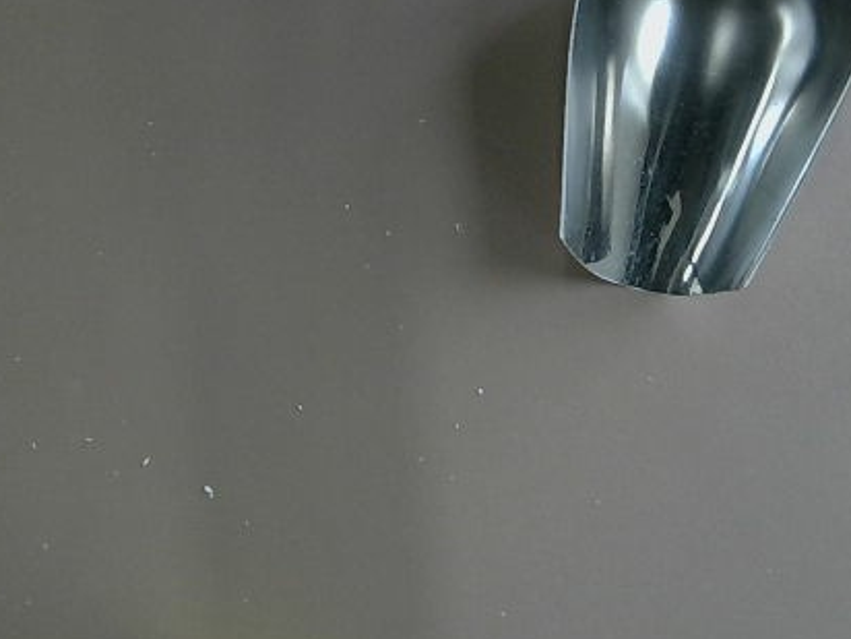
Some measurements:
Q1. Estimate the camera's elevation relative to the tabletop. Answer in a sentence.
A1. The camera is 365 millimetres above the tabletop.

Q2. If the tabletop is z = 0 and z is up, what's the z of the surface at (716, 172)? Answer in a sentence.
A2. Measured up from the tabletop, the surface at (716, 172) is at 23 millimetres.

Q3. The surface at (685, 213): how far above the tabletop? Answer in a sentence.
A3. The surface at (685, 213) is 19 millimetres above the tabletop.

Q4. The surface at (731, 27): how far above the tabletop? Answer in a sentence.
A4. Measured up from the tabletop, the surface at (731, 27) is at 22 millimetres.

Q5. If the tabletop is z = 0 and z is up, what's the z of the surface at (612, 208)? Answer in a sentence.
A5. Measured up from the tabletop, the surface at (612, 208) is at 17 millimetres.

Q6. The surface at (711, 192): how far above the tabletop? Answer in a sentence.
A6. The surface at (711, 192) is 22 millimetres above the tabletop.

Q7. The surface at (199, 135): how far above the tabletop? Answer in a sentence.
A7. The surface at (199, 135) is 0 millimetres above the tabletop.

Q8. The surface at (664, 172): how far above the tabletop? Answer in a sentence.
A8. The surface at (664, 172) is 20 millimetres above the tabletop.

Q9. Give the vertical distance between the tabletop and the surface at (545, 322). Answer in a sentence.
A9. Relative to the tabletop, the height of the surface at (545, 322) is 0 millimetres.

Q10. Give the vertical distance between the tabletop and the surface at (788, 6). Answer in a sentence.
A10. Measured up from the tabletop, the surface at (788, 6) is at 27 millimetres.

